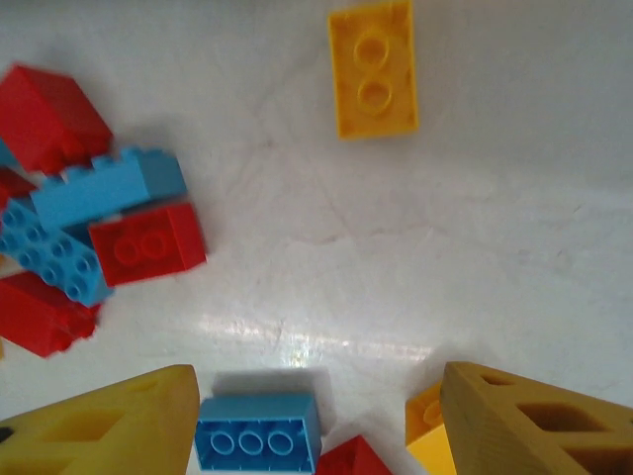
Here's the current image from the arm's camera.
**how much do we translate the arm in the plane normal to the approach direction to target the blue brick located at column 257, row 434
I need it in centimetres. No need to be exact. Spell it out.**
left by three centimetres, down by ten centimetres

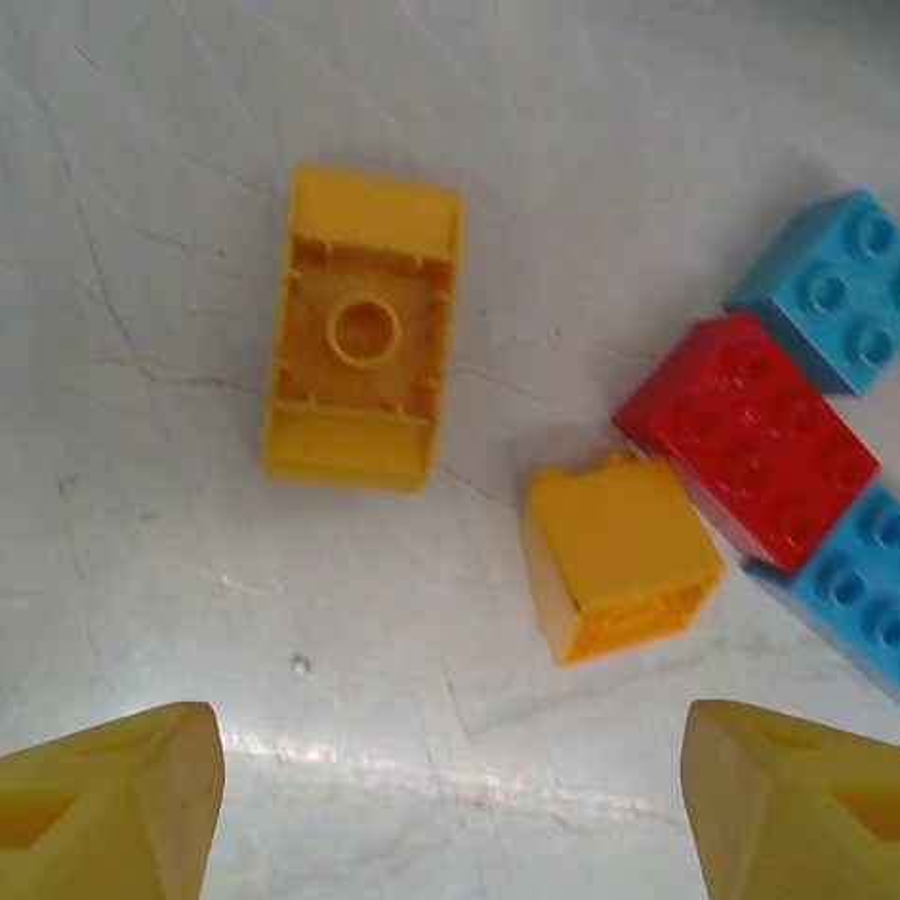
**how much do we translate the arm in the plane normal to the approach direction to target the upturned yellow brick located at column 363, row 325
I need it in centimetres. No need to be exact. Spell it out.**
left by two centimetres, up by three centimetres

